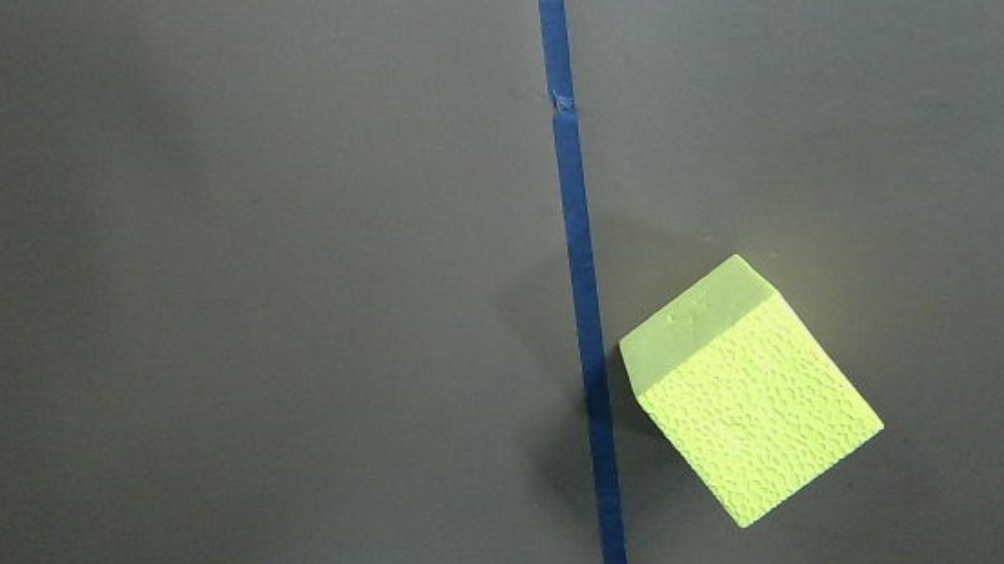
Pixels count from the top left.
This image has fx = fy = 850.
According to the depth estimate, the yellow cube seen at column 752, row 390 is 28cm from the camera.
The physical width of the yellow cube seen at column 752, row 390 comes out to 8cm.
